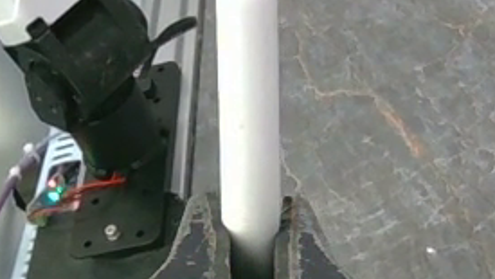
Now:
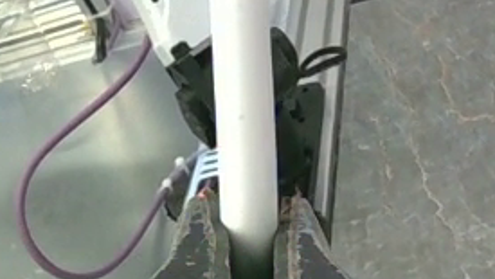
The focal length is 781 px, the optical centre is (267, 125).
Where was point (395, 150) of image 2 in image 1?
hidden
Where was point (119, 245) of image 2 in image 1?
out of view
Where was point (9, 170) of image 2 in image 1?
out of view
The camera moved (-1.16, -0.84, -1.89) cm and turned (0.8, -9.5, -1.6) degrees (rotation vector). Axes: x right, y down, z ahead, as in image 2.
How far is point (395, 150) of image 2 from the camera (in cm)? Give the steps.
Match in image 1: hidden, so can't triangulate
Depth by eye ≈ 61.1 cm
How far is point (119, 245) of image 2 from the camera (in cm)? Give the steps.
Match in image 1: out of view, so can't triangulate
Depth by eye ≈ 65.1 cm
